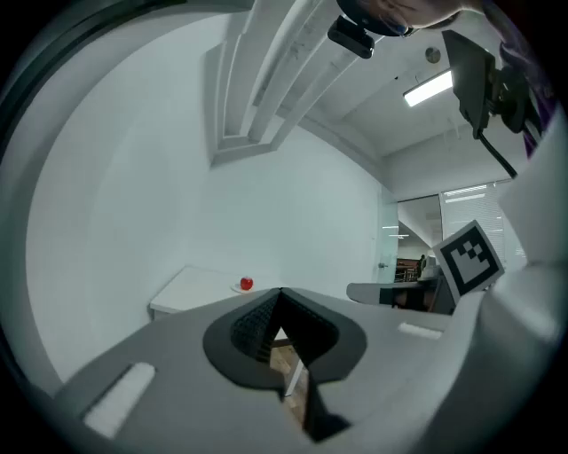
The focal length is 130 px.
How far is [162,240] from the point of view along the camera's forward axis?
0.462 meters

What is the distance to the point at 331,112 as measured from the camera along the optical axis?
6.571ft

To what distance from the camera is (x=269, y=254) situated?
45.52 inches

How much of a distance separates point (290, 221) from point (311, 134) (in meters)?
1.245

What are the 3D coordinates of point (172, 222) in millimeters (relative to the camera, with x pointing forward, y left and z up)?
(540, 541, 17)

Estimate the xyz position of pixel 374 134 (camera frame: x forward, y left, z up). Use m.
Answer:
(2.263, -1.964, 2.004)

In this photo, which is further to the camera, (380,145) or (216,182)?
(380,145)

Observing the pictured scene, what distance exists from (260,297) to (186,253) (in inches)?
41.89

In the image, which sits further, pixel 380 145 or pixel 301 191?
pixel 380 145

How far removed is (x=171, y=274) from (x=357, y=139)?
3.389m

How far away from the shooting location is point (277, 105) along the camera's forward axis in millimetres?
809

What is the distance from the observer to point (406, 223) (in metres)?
2.705

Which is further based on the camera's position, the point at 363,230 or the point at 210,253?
the point at 363,230

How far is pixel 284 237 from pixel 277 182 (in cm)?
53.8

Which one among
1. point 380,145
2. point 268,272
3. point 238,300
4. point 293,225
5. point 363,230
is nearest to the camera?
point 238,300

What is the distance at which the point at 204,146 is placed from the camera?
2.306 ft

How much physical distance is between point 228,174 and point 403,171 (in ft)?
11.568

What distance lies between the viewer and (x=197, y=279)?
2.375 ft

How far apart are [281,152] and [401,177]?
113.01 inches

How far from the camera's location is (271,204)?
1214 millimetres

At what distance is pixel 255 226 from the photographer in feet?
3.718

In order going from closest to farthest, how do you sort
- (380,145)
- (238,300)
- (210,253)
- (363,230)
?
(238,300)
(210,253)
(363,230)
(380,145)

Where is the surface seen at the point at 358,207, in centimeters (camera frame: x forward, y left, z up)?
(174.6, -104.5, 25.2)
